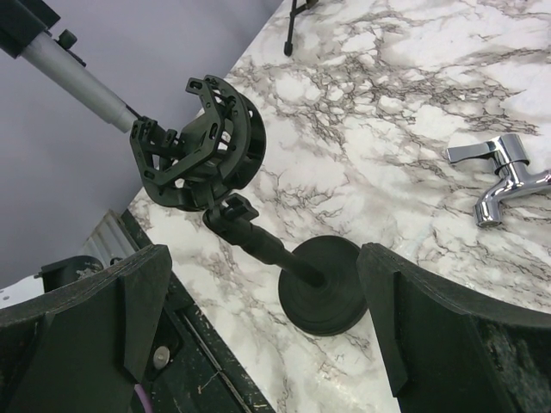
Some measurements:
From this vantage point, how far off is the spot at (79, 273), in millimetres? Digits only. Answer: 420
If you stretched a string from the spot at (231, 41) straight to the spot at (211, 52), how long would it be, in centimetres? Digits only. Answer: 5.1
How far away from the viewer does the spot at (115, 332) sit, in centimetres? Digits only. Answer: 10.1
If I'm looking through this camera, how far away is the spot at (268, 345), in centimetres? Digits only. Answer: 38.1
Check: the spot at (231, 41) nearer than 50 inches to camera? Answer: yes
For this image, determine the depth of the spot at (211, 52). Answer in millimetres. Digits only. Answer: 697
